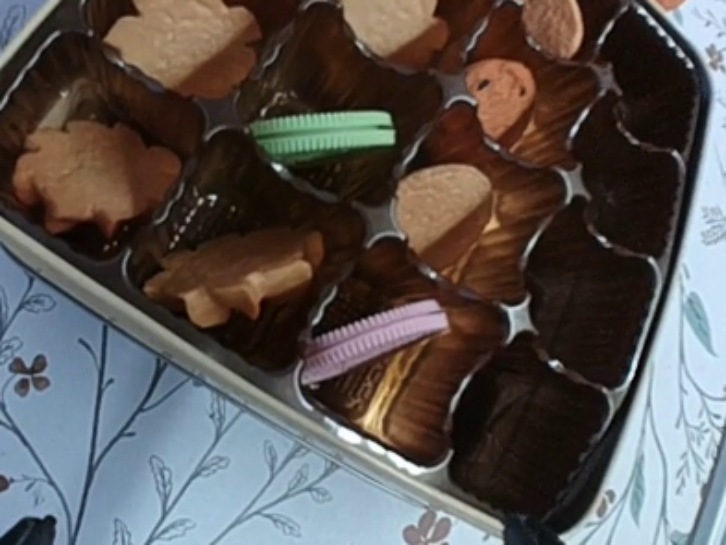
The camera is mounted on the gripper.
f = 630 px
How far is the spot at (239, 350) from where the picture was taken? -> About 13.1 cm.
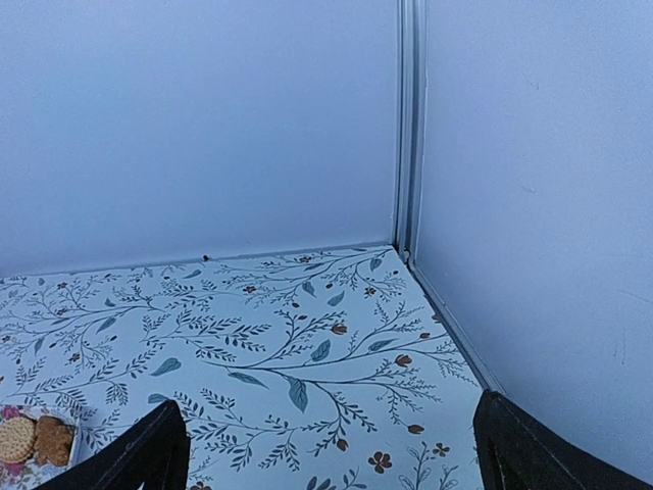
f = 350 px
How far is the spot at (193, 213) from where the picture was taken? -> About 47.0 cm.
